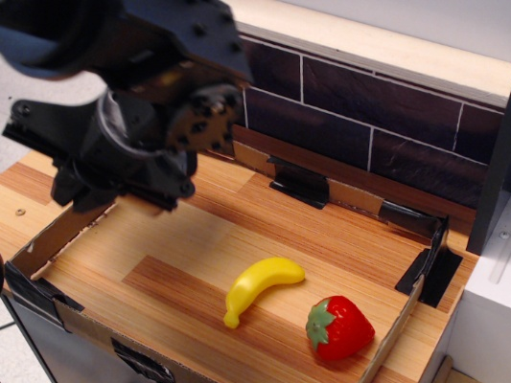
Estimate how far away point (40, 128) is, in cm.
29.7
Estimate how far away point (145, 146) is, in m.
0.280
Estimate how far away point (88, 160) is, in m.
0.307
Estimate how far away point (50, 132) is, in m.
0.300
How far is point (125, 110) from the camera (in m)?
0.272
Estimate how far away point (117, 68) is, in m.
0.198
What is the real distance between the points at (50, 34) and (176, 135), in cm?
10.3
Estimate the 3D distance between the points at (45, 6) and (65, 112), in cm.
17.1
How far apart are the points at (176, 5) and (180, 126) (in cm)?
6.2
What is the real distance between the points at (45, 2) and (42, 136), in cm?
16.6
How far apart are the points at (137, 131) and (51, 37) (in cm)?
11.4
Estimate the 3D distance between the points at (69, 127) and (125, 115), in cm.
5.2
